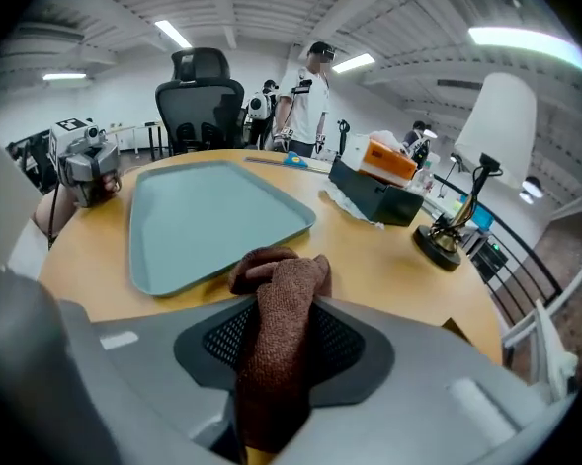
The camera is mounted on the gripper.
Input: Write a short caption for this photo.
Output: Gripper holding a brown cloth over a table
Input: Estimate, in the real 3D scene, the distance from the surface at (398,111) to the brown terry cloth at (277,275). Reply in plain English.
Output: The real-world distance between the surface at (398,111) and the brown terry cloth at (277,275) is approximately 230.9 in.
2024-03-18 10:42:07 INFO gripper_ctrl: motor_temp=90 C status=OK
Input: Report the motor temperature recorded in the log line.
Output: The log line records a motor temperature of 90 C.
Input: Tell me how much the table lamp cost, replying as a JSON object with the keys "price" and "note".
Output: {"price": null, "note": "The photo doesn't show what the lamp cost."}
Input: What distance is the brown terry cloth at (277,275) from the camera at? Reply in plain English.
Output: The camera is separated from the brown terry cloth at (277,275) by 3.9 in.
Input: checking depth order, the dark green tissue box at (374,197) or the surface at (388,294) nearer the camera? Reply in plain English.
Output: Comparing the dark green tissue box at (374,197) and the surface at (388,294), the smaller distance from the camera belongs to the surface at (388,294).
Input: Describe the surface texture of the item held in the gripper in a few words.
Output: Fuzzy, looped terry texture
Input: In the actual world, the small orange-and-white carton at (386,159) is how far from the dark green tissue box at (374,197)? Reply in plain English.
Output: The actual distance between the small orange-and-white carton at (386,159) and the dark green tissue box at (374,197) is close to 3.8 in.
